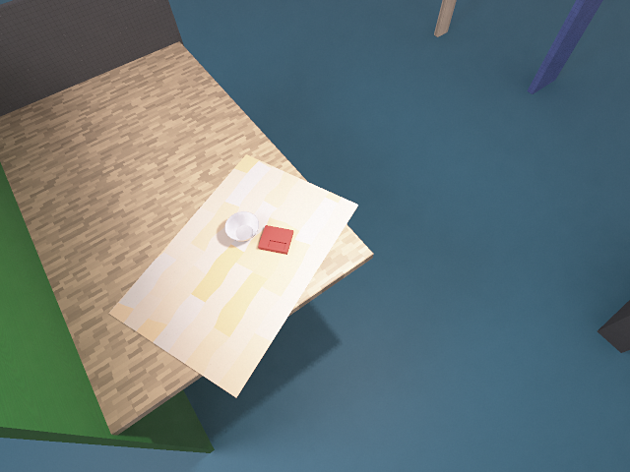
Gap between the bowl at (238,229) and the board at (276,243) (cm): 1.7
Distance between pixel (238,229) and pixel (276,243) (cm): 11.3
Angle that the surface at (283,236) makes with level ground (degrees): 1
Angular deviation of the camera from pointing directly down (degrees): 30
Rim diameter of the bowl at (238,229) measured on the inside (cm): 8.6
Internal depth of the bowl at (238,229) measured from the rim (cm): 3.5
